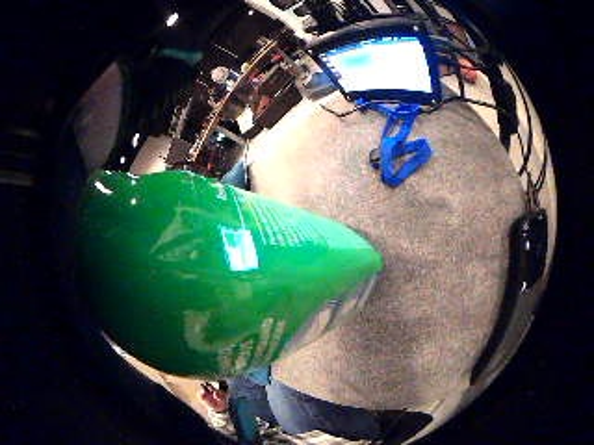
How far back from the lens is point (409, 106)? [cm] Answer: 9.7
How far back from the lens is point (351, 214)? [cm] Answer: 13.9
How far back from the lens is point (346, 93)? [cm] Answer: 14.8
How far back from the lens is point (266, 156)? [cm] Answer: 27.8
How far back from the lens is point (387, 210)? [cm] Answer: 11.6
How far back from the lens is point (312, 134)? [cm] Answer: 20.3
